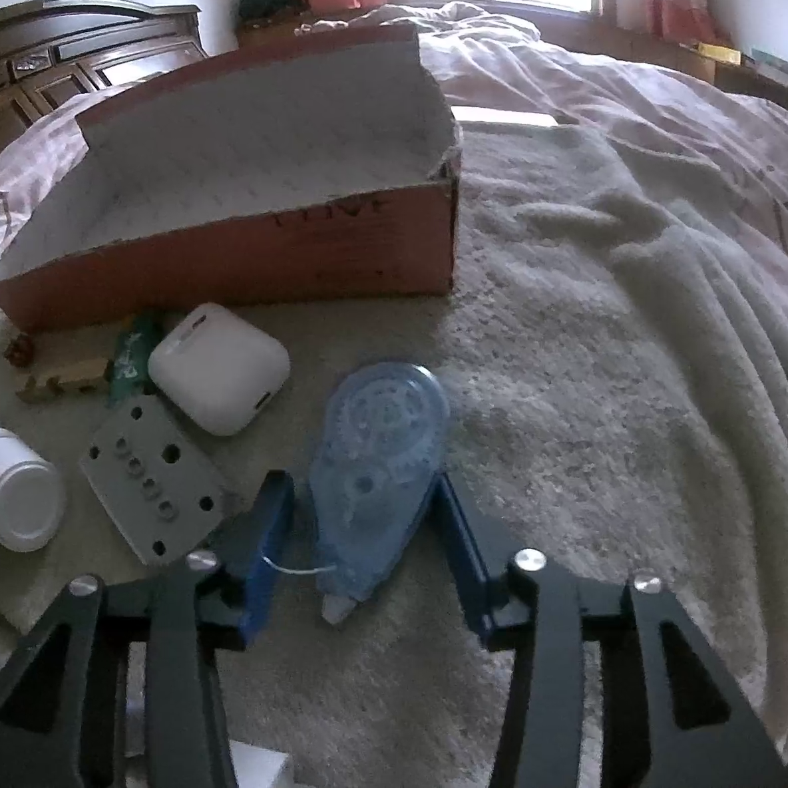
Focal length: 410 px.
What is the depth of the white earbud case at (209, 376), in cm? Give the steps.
Actual span: about 4.2 cm
Edges: (179, 411), (255, 326)
Span in the image = sqrt((255 - 179)^2 + (411 - 326)^2) = 114 px
Depth = focal length * actual span / span in the image = 410 * 4.2 / 114 = 15.1 cm
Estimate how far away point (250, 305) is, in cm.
17.6
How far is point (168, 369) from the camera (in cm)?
14.2
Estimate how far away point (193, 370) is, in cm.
13.9
